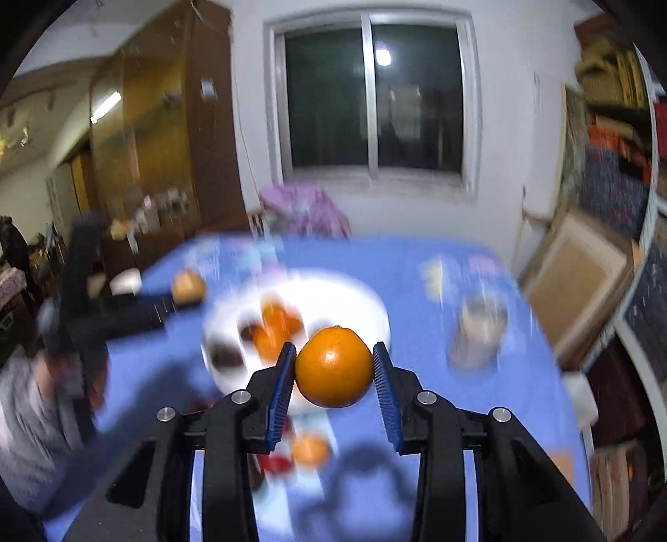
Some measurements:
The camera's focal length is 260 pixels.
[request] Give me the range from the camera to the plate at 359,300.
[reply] Around 39.3 cm.
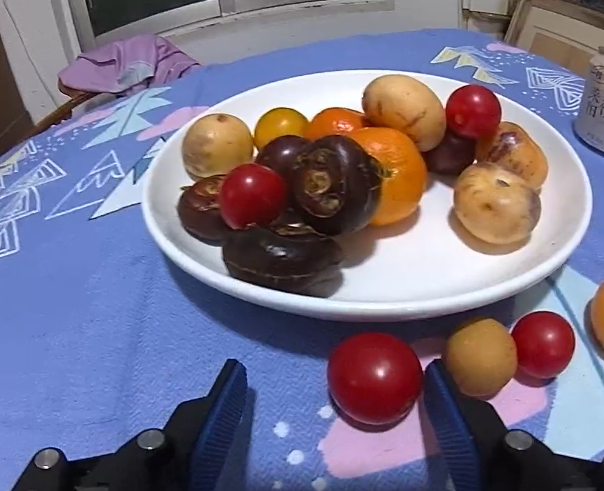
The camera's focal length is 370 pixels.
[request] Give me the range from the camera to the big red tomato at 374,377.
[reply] Around 10.6 cm.
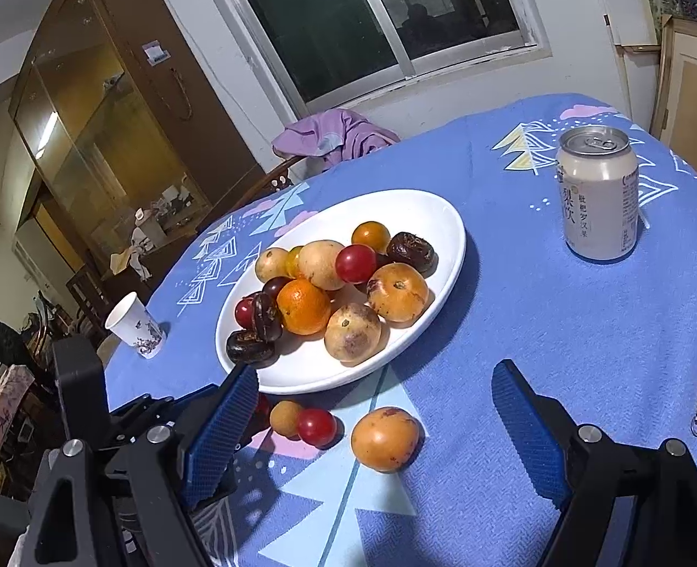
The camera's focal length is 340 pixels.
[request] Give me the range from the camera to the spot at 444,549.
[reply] Around 13.1 cm.
